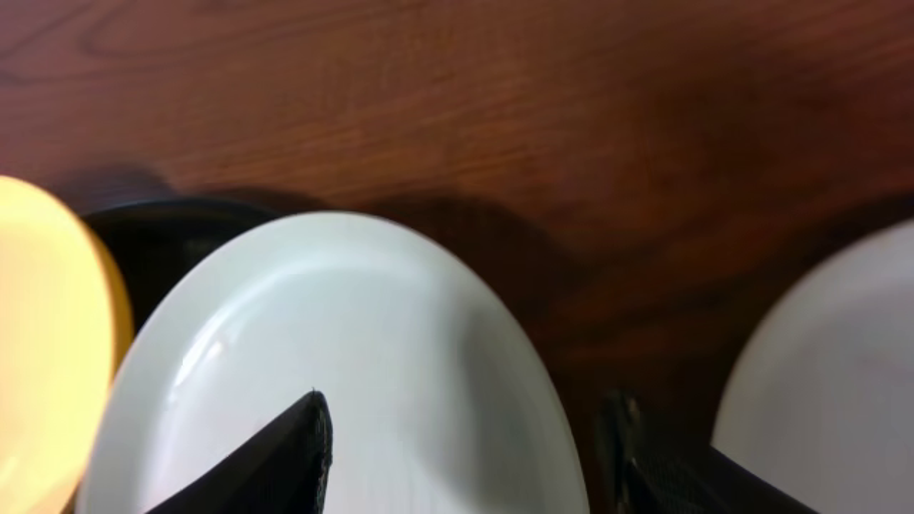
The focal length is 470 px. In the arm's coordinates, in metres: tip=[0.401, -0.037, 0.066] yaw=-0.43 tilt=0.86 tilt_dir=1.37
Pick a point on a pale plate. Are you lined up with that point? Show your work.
Pale plate: pixel (332, 306)
Going straight down, the gripper lands at: (489, 432)
Error right in the image ≈ -0.058 m
Error up in the image ≈ 0.043 m
Image right, in the arm's axes = (cos(yaw), sin(yaw)) = (cos(-0.43), sin(-0.43)) = (0.909, -0.417)
Image up, in the arm's axes = (-sin(yaw), cos(yaw)) = (0.417, 0.909)
Move = error right · image right + error up · image up = -0.058 · (0.909, -0.417) + 0.043 · (0.417, 0.909) = (-0.035, 0.063) m
Goal = tip + move = (0.401, -0.037) + (-0.035, 0.063) = (0.366, 0.026) m
Length of the move = √((-0.035)² + 0.063²) = 0.072 m
Lined up (within 0.02 m)? 0.072 ≥ 0.02, so no
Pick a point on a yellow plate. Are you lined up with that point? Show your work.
Yellow plate: pixel (64, 313)
Going straight down, the gripper lands at: (489, 432)
Error right in the image ≈ -0.197 m
Error up in the image ≈ 0.050 m
Image right, in the arm's axes = (cos(yaw), sin(yaw)) = (cos(-0.43), sin(-0.43)) = (0.909, -0.417)
Image up, in the arm's axes = (-sin(yaw), cos(yaw)) = (0.417, 0.909)
Move = error right · image right + error up · image up = -0.197 · (0.909, -0.417) + 0.050 · (0.417, 0.909) = (-0.158, 0.128) m
Goal = tip + move = (0.401, -0.037) + (-0.158, 0.128) = (0.243, 0.091) m
Length of the move = √((-0.158)² + 0.128²) = 0.203 m
Lined up (within 0.02 m)? 0.203 ≥ 0.02, so no
